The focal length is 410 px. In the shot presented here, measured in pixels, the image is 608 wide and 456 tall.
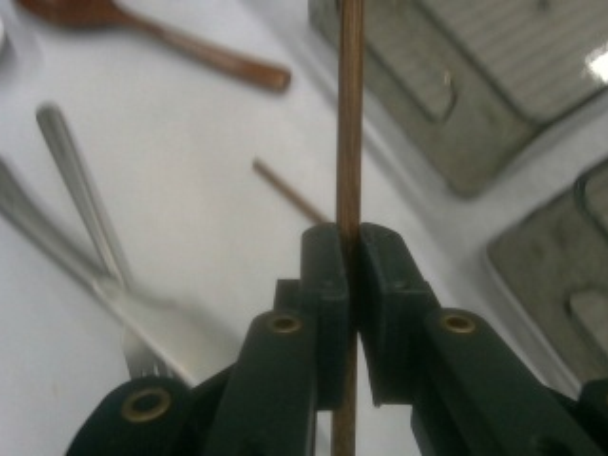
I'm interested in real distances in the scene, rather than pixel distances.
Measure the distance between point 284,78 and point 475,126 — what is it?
112 mm

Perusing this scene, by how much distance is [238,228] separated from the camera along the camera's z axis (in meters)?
0.213

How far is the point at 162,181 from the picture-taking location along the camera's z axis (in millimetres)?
222

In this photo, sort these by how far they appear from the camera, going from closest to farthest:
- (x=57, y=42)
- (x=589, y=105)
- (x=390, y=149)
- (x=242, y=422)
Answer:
1. (x=242, y=422)
2. (x=589, y=105)
3. (x=390, y=149)
4. (x=57, y=42)

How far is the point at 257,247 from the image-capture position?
0.210m

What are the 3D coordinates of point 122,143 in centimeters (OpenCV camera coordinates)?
(-10.0, -4.7, 22.9)

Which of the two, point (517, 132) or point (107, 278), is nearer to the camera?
point (517, 132)

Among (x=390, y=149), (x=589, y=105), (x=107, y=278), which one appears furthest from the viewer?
(x=390, y=149)

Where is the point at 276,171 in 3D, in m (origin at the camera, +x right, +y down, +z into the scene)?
(-0.015, -0.030, 0.223)

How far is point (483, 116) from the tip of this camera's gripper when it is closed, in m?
0.090

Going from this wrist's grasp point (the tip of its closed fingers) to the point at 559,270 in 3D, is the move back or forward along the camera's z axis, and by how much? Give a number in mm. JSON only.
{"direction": "forward", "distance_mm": 45}

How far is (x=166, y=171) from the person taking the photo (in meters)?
0.224

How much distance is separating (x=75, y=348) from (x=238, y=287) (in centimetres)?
8.2

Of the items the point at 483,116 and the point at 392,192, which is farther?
the point at 392,192

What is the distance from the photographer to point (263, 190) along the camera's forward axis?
0.720ft

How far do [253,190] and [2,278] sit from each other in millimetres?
132

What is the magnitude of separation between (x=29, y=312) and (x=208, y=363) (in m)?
0.097

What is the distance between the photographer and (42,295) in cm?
20.4

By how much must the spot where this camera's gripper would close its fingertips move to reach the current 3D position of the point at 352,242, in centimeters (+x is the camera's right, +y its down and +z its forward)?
(0.0, -0.4, -2.3)

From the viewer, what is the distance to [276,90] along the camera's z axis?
23.1cm

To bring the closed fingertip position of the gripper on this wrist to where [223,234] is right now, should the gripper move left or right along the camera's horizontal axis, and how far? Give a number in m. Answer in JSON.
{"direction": "left", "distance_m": 0.052}

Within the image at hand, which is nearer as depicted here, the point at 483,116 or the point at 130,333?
the point at 483,116

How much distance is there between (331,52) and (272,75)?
0.134 ft

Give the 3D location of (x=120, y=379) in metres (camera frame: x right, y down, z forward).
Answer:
(-0.085, 0.070, 0.192)

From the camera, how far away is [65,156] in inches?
8.87

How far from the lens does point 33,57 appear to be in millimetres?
247

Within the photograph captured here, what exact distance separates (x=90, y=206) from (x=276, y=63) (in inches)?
5.17
